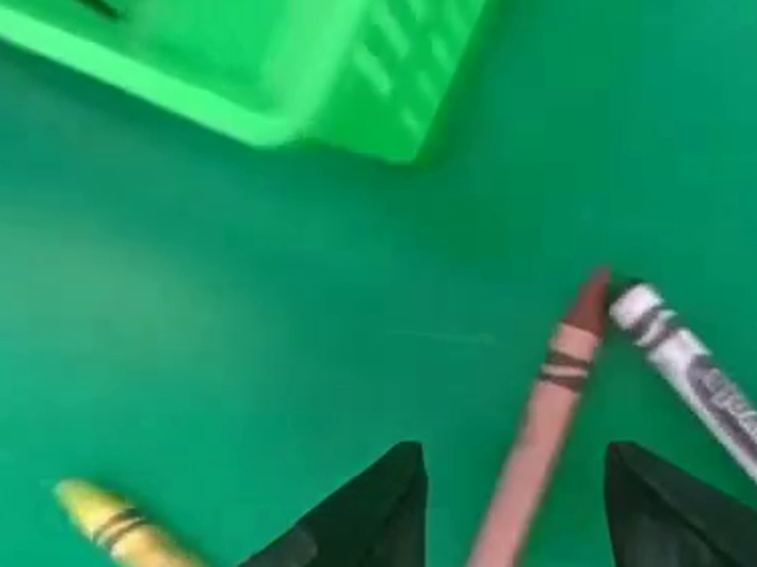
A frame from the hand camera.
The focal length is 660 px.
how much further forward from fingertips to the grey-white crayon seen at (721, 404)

Close to 0.5 inches.

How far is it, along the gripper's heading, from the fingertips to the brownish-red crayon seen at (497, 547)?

The brownish-red crayon seen at (497, 547): 0.5 inches.

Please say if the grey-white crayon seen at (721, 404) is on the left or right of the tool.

Pretty sure it's right.

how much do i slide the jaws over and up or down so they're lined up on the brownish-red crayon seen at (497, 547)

It needs 0.1 inches left and 0.9 inches down.

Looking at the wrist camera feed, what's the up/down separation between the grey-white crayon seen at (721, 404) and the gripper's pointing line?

Target offset 0.3 inches up.

